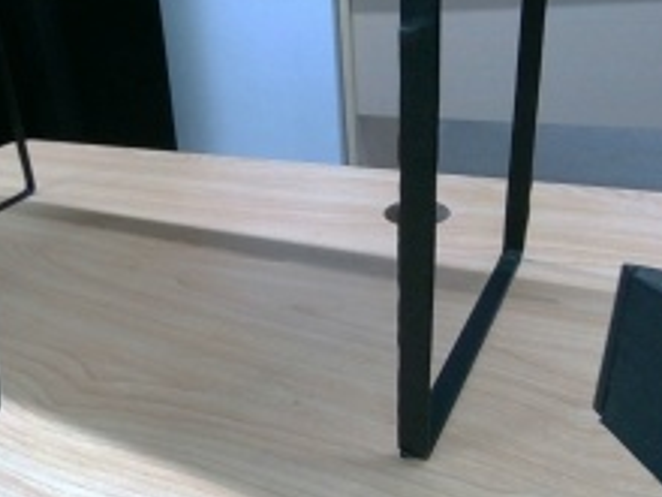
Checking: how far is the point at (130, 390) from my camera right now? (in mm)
339 mm
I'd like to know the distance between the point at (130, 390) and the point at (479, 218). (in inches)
11.4 in
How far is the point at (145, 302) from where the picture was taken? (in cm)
41.8 cm
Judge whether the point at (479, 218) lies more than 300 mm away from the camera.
yes
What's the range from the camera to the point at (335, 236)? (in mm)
493 mm
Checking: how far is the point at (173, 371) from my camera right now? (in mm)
354 mm
